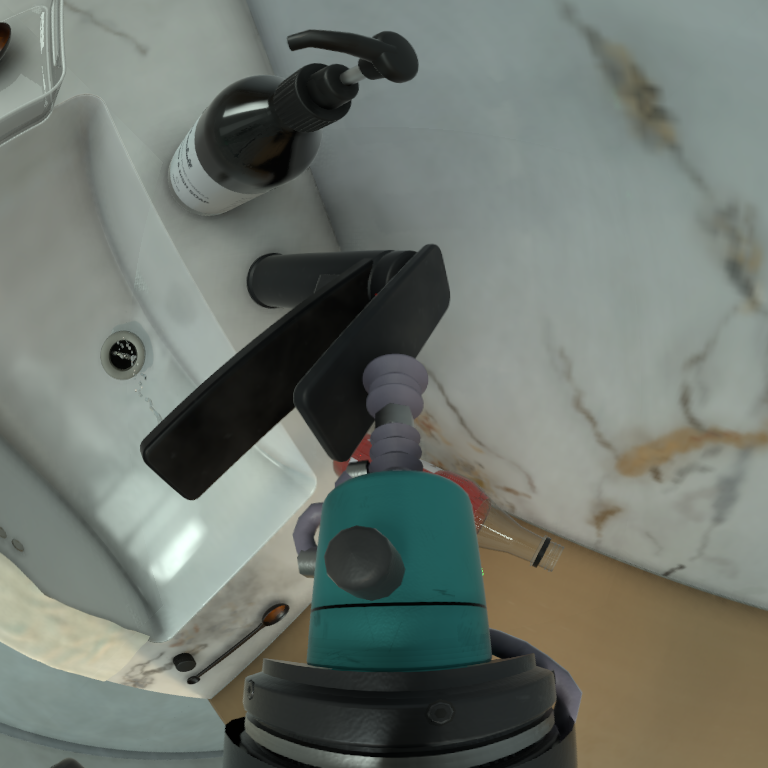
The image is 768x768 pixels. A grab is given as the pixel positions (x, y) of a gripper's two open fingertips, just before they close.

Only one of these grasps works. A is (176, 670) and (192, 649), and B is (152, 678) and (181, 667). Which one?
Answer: A

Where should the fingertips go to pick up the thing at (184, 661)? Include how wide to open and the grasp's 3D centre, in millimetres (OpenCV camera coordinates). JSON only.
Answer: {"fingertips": [[166, 665], [198, 654]], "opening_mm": 53, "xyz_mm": [-275, 377, 271]}

